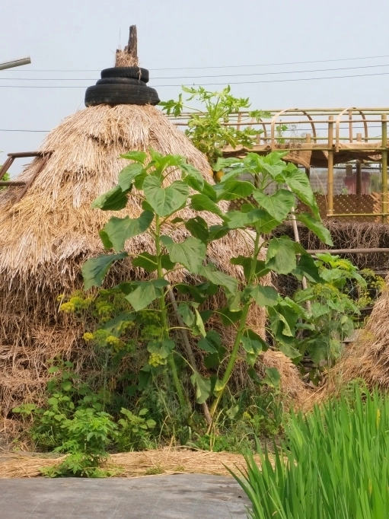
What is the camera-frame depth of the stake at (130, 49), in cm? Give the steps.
Opposite edges: (131, 25), (131, 66)
Real span across the line of sight ≈ 32.4 cm
Apparent span = 66 - 25 = 41 px
Focal length ≈ 1430 px
Distance = focal length × real span / apparent span = 1430 × 32.4 / 41 = 1130.0 cm
